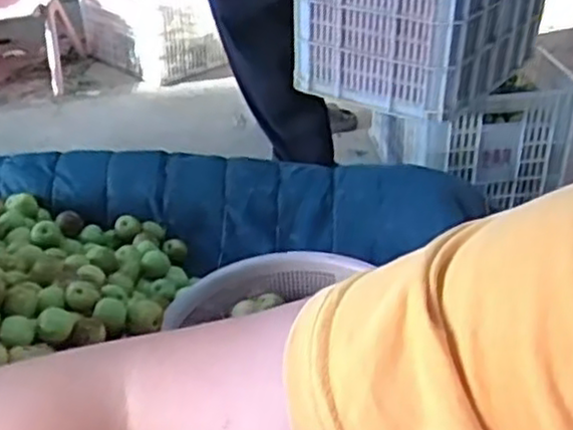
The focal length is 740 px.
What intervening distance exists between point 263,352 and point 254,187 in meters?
0.64

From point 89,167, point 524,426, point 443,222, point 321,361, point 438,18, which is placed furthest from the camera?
point 438,18

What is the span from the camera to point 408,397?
0.25m

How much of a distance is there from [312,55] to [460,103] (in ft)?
0.95

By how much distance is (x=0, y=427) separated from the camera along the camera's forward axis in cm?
28.6

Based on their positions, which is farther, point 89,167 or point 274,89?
point 274,89

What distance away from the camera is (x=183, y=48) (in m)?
2.21

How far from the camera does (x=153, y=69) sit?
2.23m

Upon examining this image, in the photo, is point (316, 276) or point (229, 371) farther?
point (316, 276)

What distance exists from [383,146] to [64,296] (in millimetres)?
1232

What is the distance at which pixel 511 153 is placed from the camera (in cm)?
151.4

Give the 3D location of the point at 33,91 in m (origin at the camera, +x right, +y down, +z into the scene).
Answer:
(-0.731, -0.355, 2.115)

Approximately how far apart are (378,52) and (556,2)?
1.48 m

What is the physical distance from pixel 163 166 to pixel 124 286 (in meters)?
0.26

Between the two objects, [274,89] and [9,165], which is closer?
[9,165]

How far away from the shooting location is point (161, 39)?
216.4cm

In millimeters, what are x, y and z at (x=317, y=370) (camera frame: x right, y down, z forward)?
(11, 55, 264)

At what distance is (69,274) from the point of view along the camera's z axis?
0.69 m

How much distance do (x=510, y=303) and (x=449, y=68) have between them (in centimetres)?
108.6

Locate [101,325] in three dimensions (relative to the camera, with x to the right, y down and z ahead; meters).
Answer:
(-0.159, 0.095, 0.635)

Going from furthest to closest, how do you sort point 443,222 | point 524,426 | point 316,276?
point 443,222
point 316,276
point 524,426

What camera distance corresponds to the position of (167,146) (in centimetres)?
201.9

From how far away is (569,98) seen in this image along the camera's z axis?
4.914 ft
